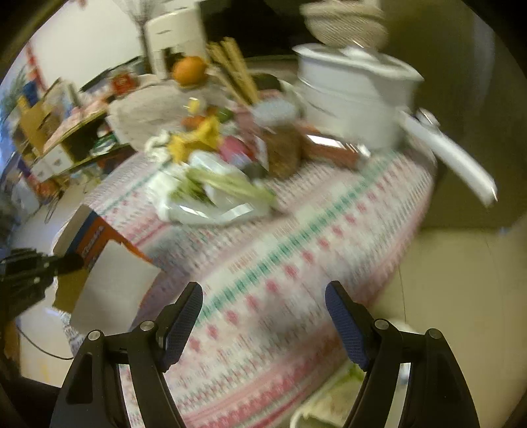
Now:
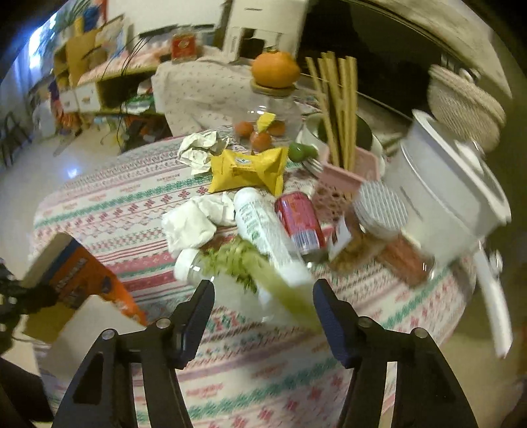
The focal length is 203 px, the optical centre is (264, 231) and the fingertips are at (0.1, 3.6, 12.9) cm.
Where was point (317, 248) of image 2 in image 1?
[251, 163]
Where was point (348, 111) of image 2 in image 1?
[241, 73]
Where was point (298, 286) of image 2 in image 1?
[225, 174]
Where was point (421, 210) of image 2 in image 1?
[332, 110]
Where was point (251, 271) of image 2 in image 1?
[197, 179]
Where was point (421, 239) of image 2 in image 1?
[342, 131]
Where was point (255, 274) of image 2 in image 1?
[199, 179]
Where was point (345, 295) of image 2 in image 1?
[292, 191]
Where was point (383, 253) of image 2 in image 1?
[308, 149]
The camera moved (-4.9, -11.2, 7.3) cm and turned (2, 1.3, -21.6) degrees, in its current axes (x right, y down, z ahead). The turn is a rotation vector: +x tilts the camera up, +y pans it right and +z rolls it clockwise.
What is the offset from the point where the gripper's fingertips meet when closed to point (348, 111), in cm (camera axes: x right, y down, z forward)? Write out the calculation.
Match in image 1: (241, 73)
Lens distortion: too large to triangulate
Depth by eye ≈ 20.5 cm
Right of the camera ≈ 10.5 cm
Down from the camera ≈ -15.1 cm
From the fingertips = (right, down, depth) − fingertips = (10.5, -15.1, 20.5) − (0.1, 3.6, 12.9) = (10.4, -18.7, 7.6) cm
Between the fingers? no
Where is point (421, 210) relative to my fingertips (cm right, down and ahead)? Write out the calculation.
Match in image 1: (332, 110)
Lens distortion: too large to triangulate
Depth by eye ≈ 21.9 cm
Right of the camera ≈ 21.7 cm
Down from the camera ≈ -3.0 cm
From the fingertips = (right, down, depth) − fingertips = (21.7, -3.0, 21.9) − (0.1, 3.6, 12.9) = (21.6, -6.6, 9.0) cm
Between the fingers? no
